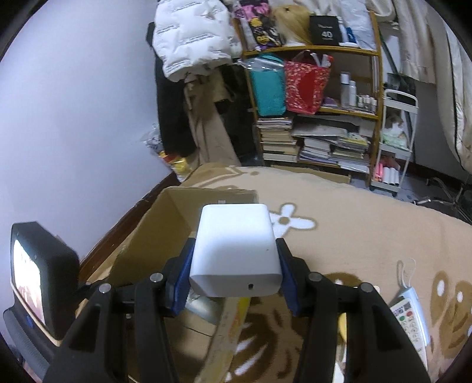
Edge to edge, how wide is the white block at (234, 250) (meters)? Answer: approx. 0.049 metres
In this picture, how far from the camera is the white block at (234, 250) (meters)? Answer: approx. 0.101 metres
